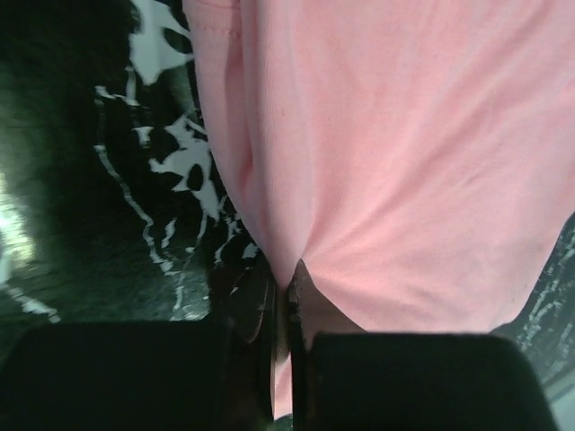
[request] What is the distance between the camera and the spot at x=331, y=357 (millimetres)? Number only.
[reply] 33
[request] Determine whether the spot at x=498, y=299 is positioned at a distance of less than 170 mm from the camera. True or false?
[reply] False.
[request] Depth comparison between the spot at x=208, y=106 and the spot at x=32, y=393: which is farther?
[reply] spot at x=208, y=106
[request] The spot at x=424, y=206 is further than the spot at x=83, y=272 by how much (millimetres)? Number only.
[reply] 53
